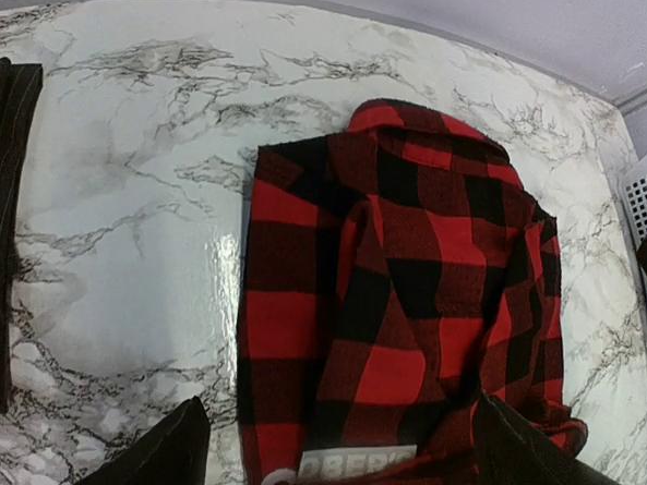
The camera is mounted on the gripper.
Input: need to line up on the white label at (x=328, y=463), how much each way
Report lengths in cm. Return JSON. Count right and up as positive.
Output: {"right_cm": -0.6, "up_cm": -10.9}
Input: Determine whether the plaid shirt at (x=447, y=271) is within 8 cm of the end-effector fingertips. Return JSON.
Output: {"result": false}
